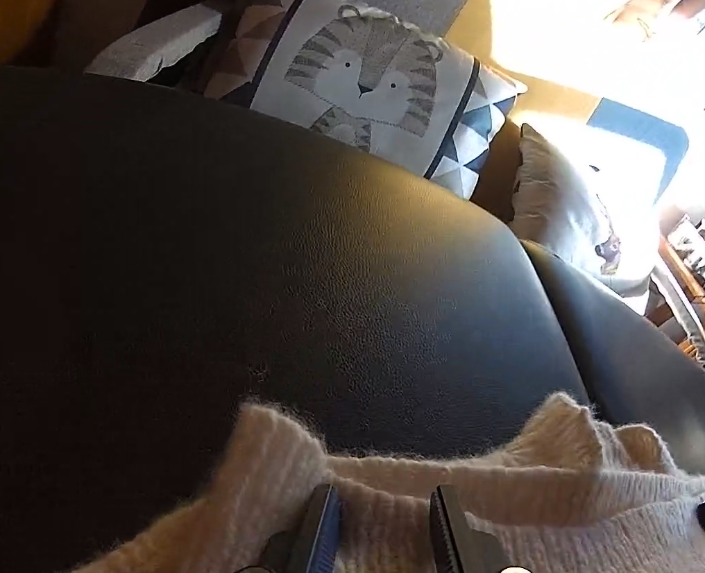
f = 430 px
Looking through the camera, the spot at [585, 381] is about 26.9 cm away.
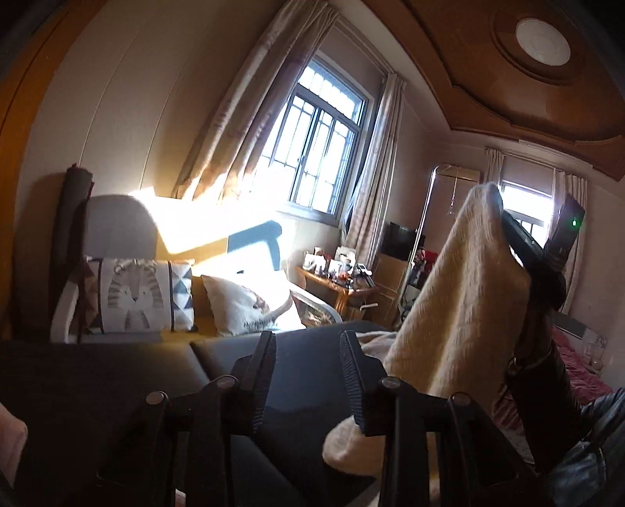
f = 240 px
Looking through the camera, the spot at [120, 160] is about 85.8 cm away.
